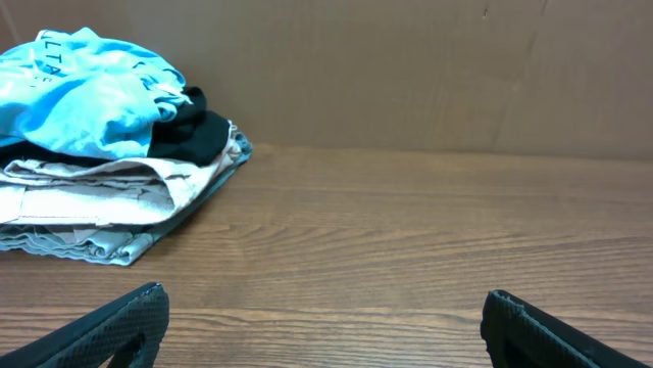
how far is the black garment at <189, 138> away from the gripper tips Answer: Looks like 355 millimeters.
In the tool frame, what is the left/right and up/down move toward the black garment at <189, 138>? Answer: Move the gripper 166 millimeters to the left and 53 millimeters down.
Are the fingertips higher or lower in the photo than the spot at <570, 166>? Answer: In the photo, the fingertips appear lower than the spot at <570, 166>.
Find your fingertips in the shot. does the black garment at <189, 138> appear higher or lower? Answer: In the shot, the black garment at <189, 138> appears higher than the fingertips.
